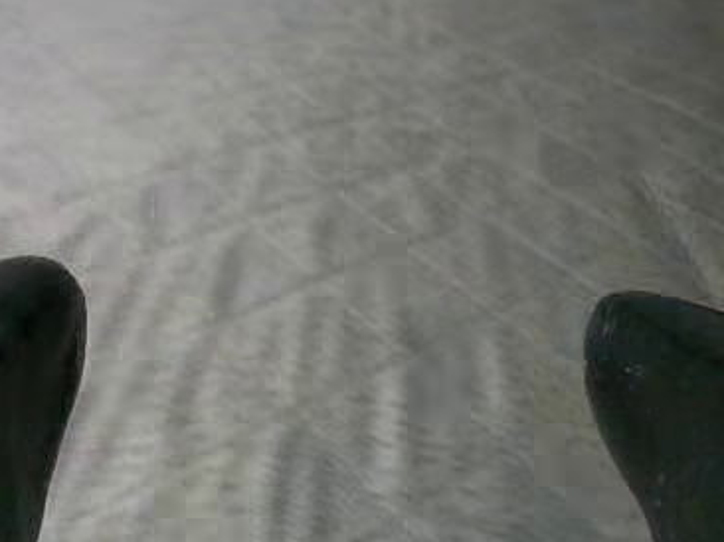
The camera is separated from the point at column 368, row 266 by 0.657m.
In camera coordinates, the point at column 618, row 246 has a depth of 0.735m.
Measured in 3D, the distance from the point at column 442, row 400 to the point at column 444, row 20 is 0.654m.
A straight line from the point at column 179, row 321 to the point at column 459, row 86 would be 0.495m long.
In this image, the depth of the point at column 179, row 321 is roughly 0.575m.
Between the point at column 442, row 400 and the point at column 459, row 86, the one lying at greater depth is the point at column 459, row 86.
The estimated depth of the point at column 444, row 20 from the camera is 1.060m.
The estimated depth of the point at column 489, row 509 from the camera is 0.498m.
